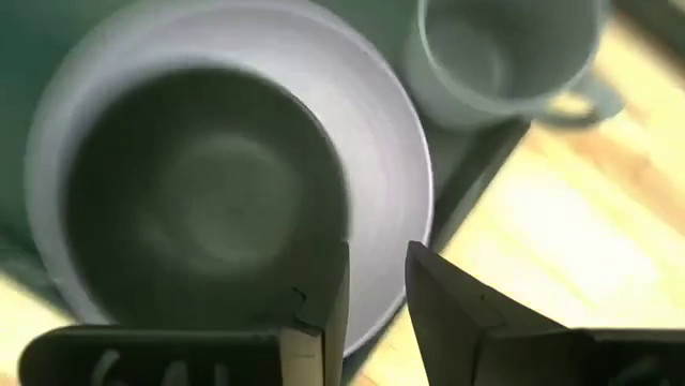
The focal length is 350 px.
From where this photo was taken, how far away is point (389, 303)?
Its depth is about 0.233 m.
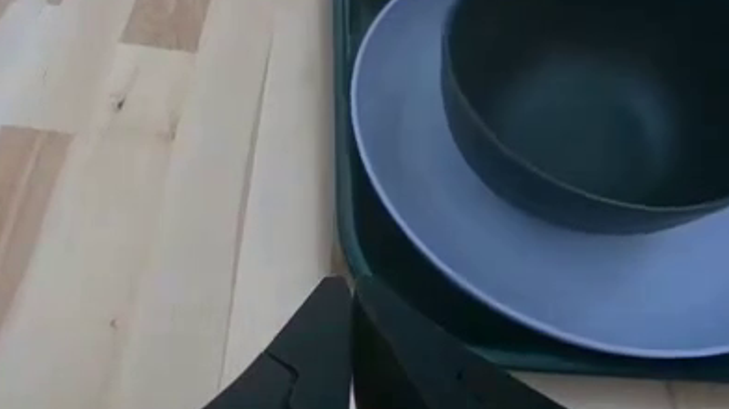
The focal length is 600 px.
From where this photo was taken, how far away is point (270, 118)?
Its depth is about 0.334 m.
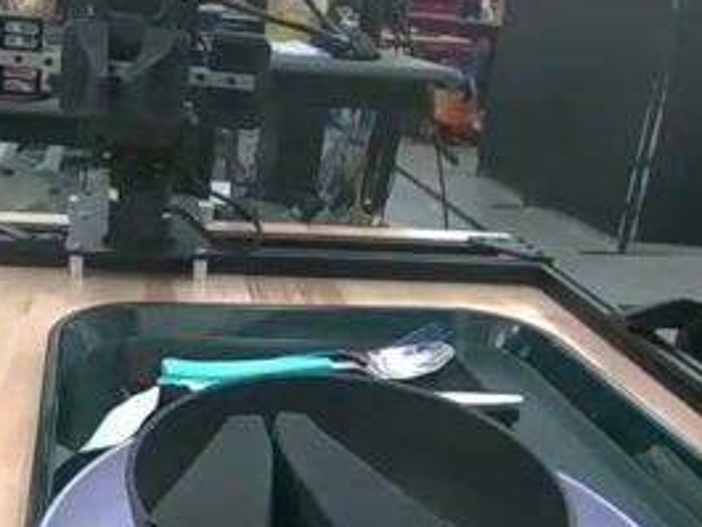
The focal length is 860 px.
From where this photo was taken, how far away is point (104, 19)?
Its depth is about 0.550 m.
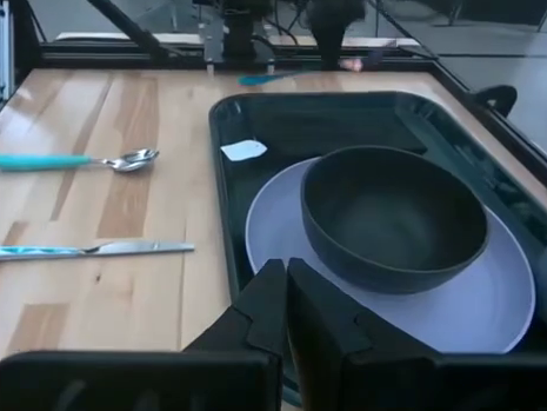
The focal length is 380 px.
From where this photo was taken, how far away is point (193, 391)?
Its depth is about 0.036 m.
